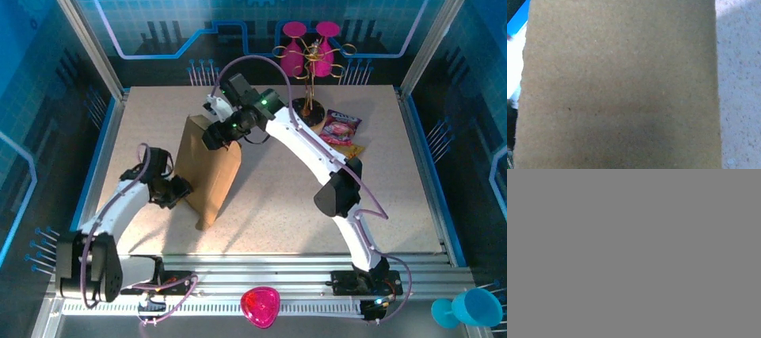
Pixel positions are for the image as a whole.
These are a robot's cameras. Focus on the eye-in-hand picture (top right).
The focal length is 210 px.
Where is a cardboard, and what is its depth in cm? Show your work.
Pixel: (618, 98)
Edges: (521, 92), (717, 92)
Apparent span = 717 − 521 = 196 px
Actual span ≈ 5.3 cm
Depth = focal length × actual span ÷ apparent span = 210 × 5.3 ÷ 196 = 5.7 cm
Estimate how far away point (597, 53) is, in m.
0.057
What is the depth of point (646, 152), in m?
0.055
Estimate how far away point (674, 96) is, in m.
0.056
